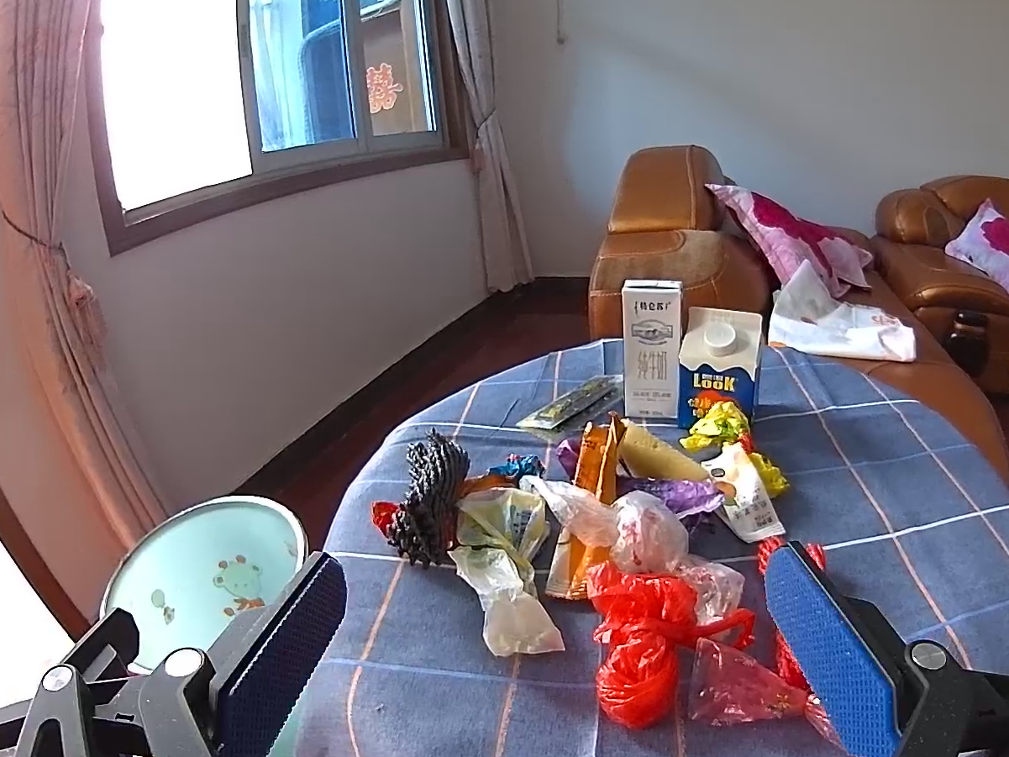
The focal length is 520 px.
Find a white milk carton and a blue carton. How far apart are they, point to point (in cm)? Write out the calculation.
White milk carton: pixel (652, 358), depth ~ 48.3 cm
Blue carton: pixel (722, 375), depth ~ 44.8 cm
Gap in the image plane ~ 6.0 cm
Depth gap = 48.3 - 44.8 = 3.5 cm
Straight-line distance = sqrt(gap in the image plane**2 + depth gap**2) = sqrt(6.0**2 + 3.5**2) = 6.9 cm
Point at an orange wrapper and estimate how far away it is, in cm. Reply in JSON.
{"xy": [596, 468], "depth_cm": 37.7}
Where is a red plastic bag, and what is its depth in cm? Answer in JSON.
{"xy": [641, 653], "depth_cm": 23.2}
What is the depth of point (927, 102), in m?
1.760
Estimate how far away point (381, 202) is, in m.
1.838
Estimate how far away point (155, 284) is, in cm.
100.2
